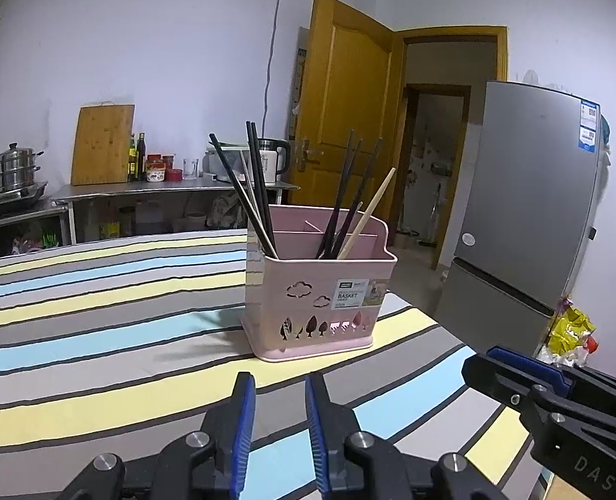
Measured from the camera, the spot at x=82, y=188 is 116.4 centimeters away.
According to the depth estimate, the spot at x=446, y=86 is 268.4 centimeters from the camera.
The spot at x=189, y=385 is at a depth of 24.2 centimeters.
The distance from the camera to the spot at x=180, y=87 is 147.4 centimeters.
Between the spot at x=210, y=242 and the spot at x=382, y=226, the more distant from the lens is the spot at x=210, y=242.
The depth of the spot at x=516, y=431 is 22.9 centimeters.
